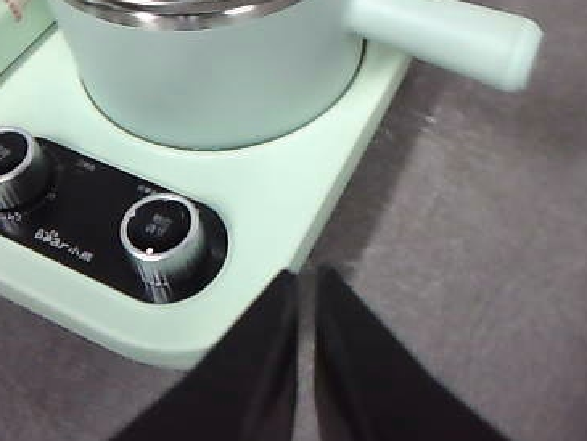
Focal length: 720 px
Give the horizontal offset in the image from the fingertips to the mint-green steamer pot at (208, 55). A rough figure will do.
Left: 39 mm
I'd like the distance from the camera to the mint-green steamer pot at (208, 55). A rough figure will do.
296 mm
